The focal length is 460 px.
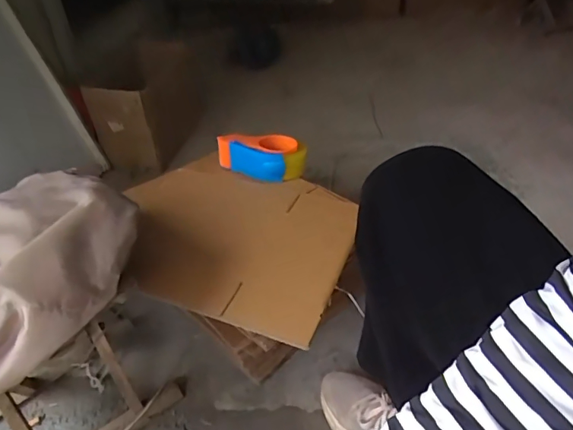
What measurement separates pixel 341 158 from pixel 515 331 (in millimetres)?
1005

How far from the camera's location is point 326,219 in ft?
2.500

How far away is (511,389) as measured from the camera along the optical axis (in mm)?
302

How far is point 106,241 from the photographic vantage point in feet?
1.761

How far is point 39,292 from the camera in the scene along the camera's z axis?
47.4cm

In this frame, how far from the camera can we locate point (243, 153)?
2.833ft

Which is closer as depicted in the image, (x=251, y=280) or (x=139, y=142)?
(x=251, y=280)

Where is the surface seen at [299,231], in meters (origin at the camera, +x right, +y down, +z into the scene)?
(0.020, 0.026, 0.750)

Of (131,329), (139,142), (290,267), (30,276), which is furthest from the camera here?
(139,142)

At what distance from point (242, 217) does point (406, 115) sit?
1.158 m

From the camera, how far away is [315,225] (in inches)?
29.78

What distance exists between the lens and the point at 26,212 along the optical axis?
0.556m

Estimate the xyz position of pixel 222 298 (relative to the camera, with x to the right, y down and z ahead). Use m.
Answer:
(-0.089, 0.116, 0.640)

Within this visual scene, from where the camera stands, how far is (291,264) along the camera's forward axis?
2.268ft

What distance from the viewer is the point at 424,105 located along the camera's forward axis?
1.772 metres

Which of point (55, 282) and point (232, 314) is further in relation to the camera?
point (232, 314)

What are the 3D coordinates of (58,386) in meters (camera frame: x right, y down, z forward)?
(-0.392, 0.294, 0.787)

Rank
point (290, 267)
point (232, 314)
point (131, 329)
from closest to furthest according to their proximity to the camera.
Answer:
point (232, 314), point (290, 267), point (131, 329)

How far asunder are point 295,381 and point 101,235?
0.412 metres

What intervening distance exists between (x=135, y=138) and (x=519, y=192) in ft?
3.264

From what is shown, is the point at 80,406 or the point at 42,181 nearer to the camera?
the point at 42,181

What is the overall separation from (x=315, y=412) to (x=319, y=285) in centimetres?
21.9

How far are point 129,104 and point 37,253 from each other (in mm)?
749
